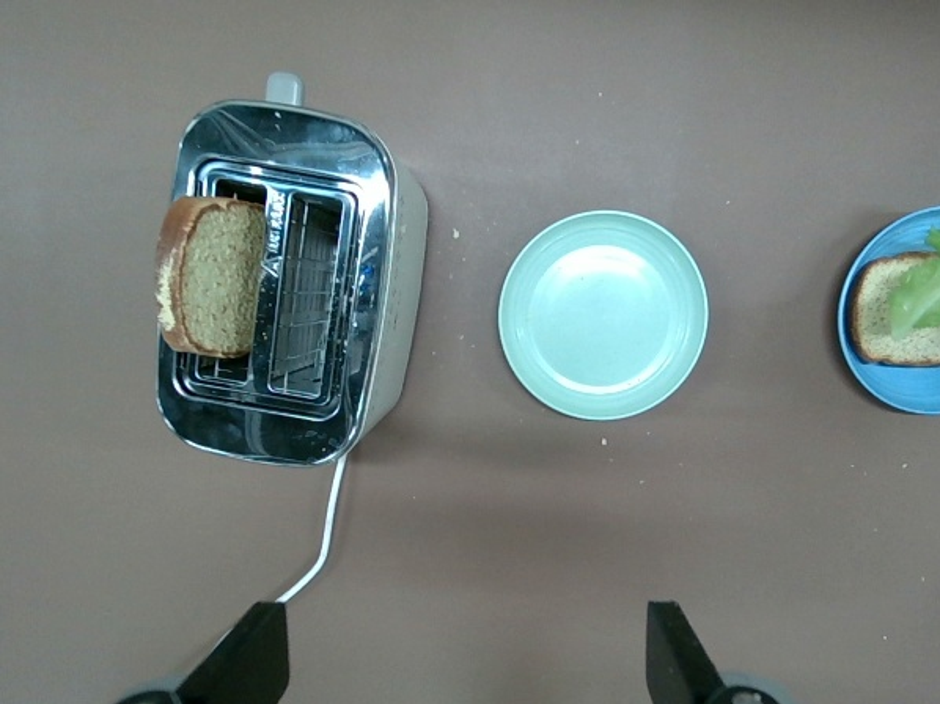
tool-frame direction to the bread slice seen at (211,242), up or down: up
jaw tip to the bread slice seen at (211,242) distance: 324 mm
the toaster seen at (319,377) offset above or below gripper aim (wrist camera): up by 42 mm
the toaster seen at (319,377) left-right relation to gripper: left
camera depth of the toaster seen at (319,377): 437 mm
